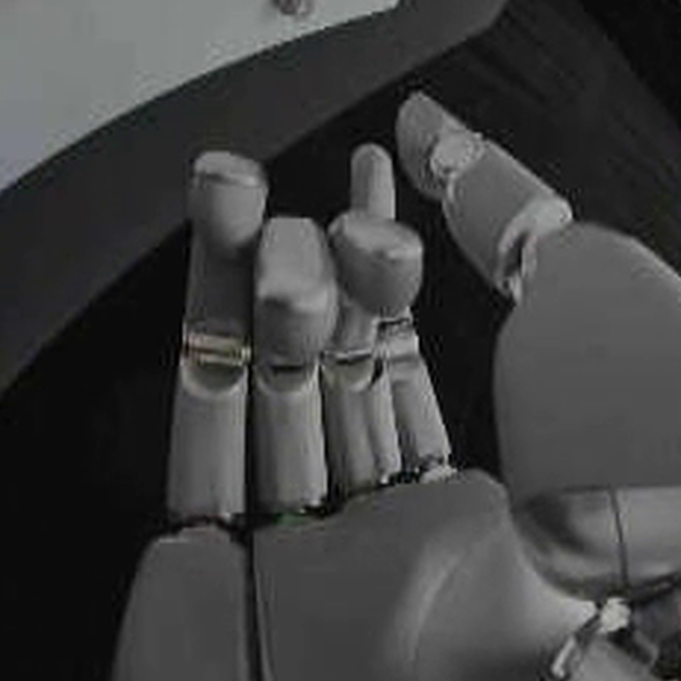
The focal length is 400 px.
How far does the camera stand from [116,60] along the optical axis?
156mm

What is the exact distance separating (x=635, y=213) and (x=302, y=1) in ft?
5.555

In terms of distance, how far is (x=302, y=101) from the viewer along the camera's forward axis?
338mm

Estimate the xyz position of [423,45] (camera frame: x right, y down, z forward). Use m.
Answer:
(0.099, -0.319, 0.465)

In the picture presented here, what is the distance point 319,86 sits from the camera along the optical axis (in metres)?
0.344

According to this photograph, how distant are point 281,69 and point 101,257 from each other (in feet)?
0.562

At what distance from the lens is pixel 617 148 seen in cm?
137.5

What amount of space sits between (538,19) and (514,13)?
0.200 metres

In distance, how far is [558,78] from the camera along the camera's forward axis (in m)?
1.314

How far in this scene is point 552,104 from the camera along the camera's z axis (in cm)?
125.7

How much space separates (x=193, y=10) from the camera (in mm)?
168

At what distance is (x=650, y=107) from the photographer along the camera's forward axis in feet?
5.360

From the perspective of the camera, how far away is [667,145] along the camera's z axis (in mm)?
1603

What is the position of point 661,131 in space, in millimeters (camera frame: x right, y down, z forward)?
(1834, -938, 1621)

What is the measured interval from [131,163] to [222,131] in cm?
7.9

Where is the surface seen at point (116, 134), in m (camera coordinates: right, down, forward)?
(-0.130, -0.083, 0.197)
